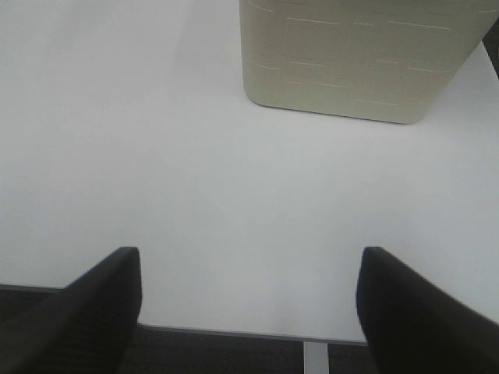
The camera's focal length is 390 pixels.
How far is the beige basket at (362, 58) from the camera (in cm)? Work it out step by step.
Actual size ≈ 19.4 cm
Edge pixels: (242, 61), (464, 61)
Size in the image = 464 - 242 = 222 px
Depth = focal length × actual size / size in the image = 390 × 19.4 / 222 = 34.1 cm
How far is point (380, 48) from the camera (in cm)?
33.0
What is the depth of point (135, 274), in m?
0.112
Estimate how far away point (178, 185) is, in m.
0.380
